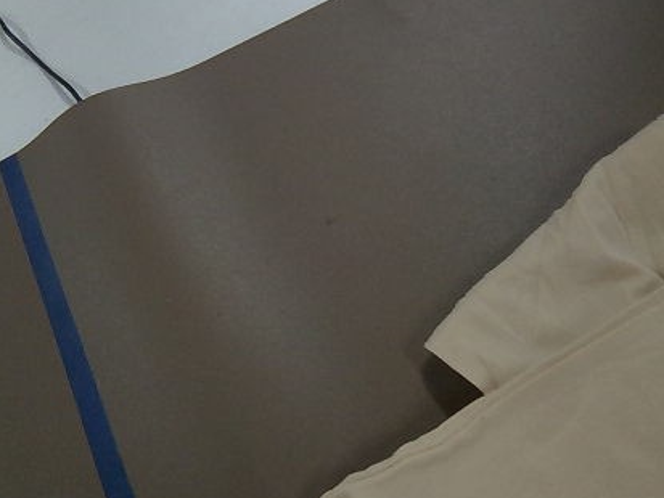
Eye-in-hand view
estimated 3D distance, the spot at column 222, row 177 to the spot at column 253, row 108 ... 0.040 m.
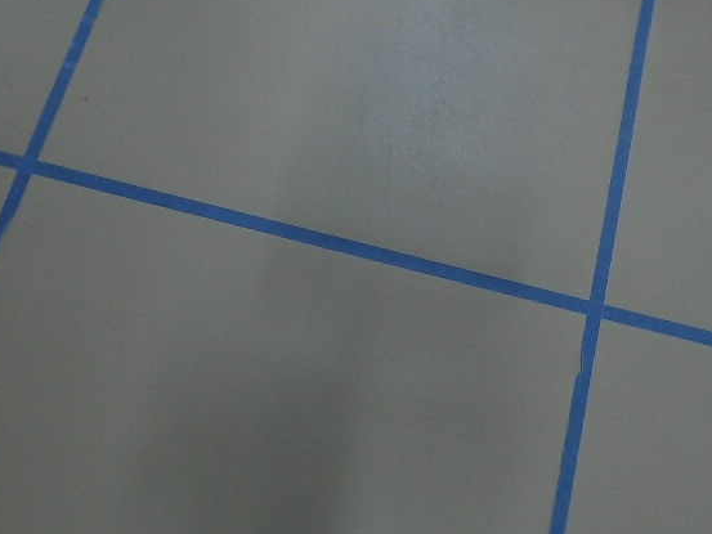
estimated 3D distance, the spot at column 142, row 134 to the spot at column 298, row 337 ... 0.180 m.
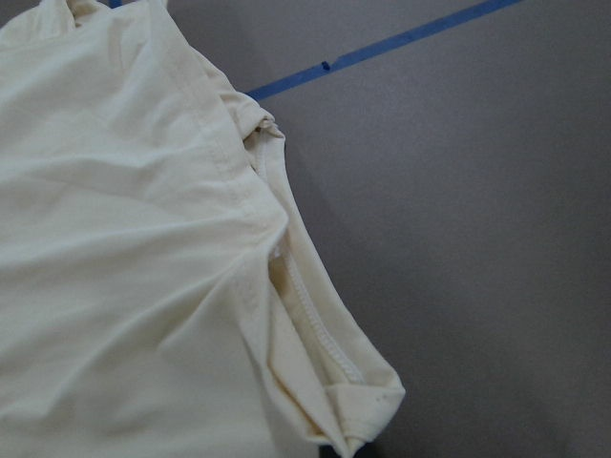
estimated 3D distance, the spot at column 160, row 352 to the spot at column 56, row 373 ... 0.058 m.
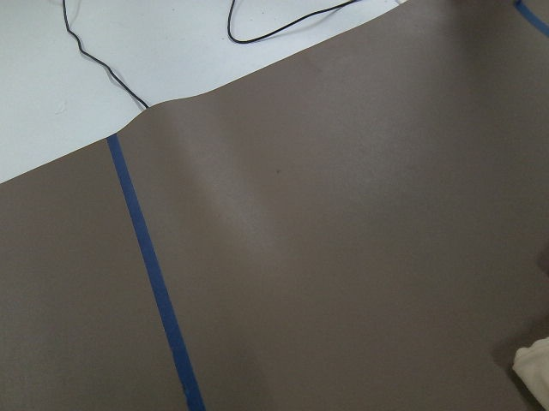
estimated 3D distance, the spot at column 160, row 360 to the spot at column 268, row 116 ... 0.217 m.
